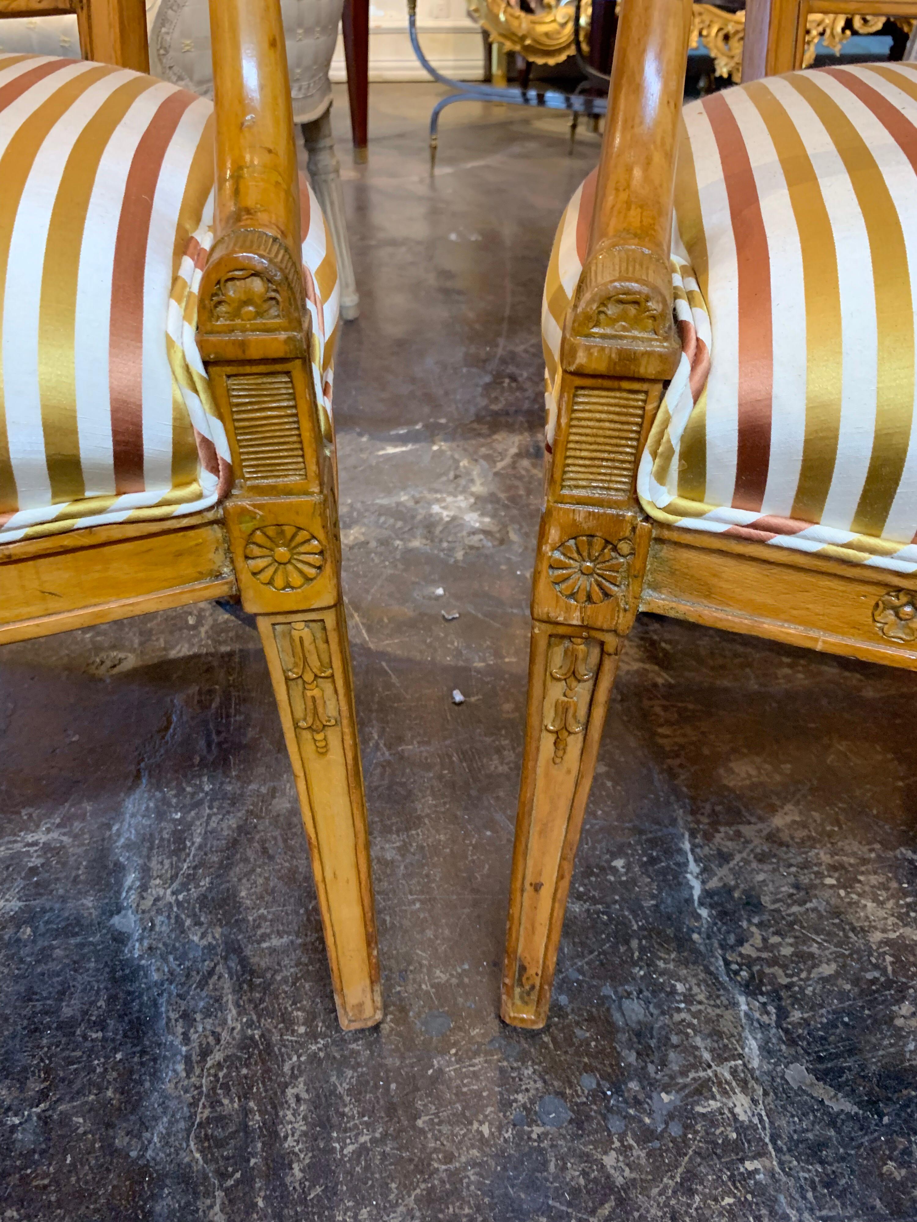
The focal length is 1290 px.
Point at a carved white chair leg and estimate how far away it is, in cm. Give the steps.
Position in the image: (332, 204)
Opposite edges: (314, 119), (354, 317)
Span in the image = sqrt((354 - 314)**2 + (317 - 119)**2) = 202 px
True span ~ 31.1 cm
Distance from the camera = focal length * true span / span in the image = 1290 * 31.1 / 202 = 198.6 cm
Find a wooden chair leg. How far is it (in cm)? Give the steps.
Position in the image: (328, 795)
Opposite edges: (302, 611), (365, 1026)
Span in the image = sqrt((365 - 302)**2 + (1026 - 611)**2) = 420 px
True span ~ 28.5 cm
Distance from the camera = focal length * true span / span in the image = 1290 * 28.5 / 420 = 87.5 cm
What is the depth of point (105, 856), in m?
1.148
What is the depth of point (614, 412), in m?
0.716
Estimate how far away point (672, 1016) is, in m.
1.022
